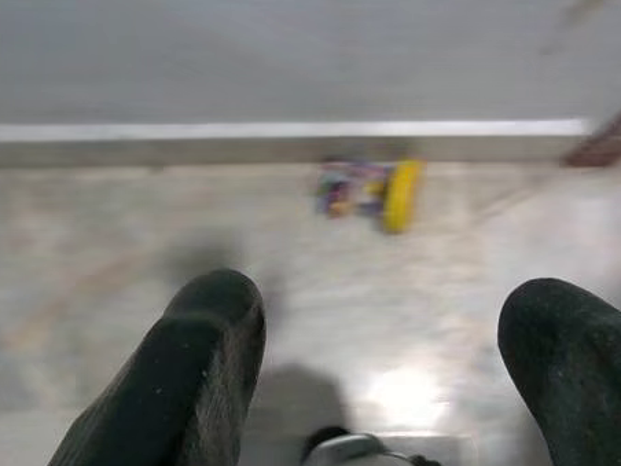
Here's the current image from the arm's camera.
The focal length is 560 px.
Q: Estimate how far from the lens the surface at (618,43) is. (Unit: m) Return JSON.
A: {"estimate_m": 0.433}
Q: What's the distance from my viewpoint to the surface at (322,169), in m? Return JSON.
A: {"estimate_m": 0.677}
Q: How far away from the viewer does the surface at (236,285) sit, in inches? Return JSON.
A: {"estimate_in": 3.8}
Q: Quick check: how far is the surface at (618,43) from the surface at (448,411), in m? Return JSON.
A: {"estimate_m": 0.417}
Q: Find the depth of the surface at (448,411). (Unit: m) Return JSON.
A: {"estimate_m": 0.631}
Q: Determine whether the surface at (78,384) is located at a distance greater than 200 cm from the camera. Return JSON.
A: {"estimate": false}
